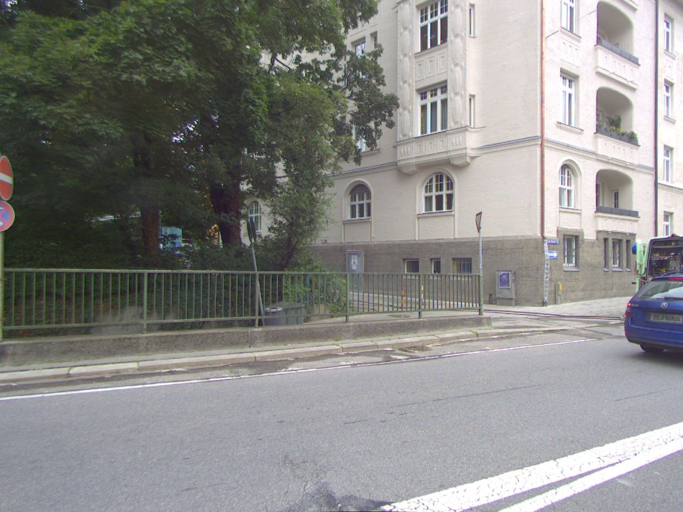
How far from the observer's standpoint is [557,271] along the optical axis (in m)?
17.4

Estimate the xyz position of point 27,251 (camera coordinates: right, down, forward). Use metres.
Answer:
(-8.15, -0.12, 11.48)

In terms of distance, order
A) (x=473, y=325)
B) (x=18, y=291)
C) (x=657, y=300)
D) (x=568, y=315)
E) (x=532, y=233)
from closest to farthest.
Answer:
(x=657, y=300) < (x=473, y=325) < (x=18, y=291) < (x=568, y=315) < (x=532, y=233)

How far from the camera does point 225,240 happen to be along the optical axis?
1592cm

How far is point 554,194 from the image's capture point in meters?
17.4

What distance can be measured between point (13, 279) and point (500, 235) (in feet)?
54.3

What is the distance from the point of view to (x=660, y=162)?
22852 mm

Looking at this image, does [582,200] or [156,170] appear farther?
[582,200]

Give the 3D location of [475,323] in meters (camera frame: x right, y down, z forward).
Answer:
(3.21, 1.55, 9.87)

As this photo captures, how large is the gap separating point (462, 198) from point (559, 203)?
13.7ft

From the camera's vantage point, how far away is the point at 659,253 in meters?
12.9

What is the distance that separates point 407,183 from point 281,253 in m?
8.19

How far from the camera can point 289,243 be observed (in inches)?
576

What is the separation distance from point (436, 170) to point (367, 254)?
5.58 metres

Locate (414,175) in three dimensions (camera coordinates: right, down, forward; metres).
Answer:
(3.68, -3.87, 20.79)

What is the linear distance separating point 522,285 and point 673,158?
1475 cm

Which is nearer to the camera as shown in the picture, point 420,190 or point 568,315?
point 568,315

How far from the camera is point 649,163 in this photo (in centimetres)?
2182

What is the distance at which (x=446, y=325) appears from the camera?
9586mm

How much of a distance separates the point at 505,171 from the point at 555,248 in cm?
380

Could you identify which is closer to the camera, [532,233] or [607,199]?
[532,233]

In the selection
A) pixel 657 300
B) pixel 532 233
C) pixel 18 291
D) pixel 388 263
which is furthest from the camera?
pixel 388 263

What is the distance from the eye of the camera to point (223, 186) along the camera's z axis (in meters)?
17.3
